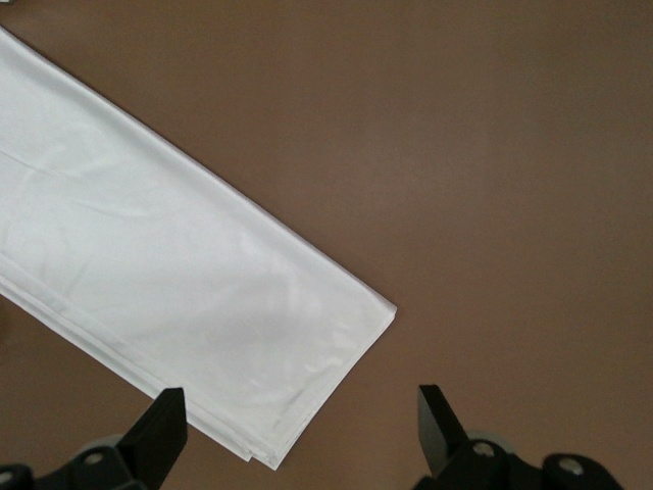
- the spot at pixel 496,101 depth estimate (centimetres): 61.2
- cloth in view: Yes.
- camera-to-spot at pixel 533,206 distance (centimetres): 62.5
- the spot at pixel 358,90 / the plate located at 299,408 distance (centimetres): No plate in this image.
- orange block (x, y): Not in view.
